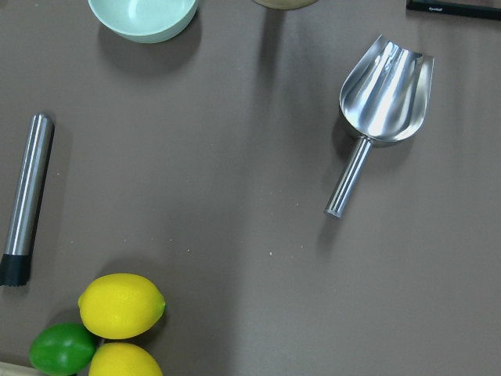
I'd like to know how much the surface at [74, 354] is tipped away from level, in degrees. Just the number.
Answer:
28
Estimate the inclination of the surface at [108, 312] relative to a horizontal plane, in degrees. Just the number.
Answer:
4
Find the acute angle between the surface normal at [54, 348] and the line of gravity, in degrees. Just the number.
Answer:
13
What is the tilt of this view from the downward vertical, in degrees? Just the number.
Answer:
8
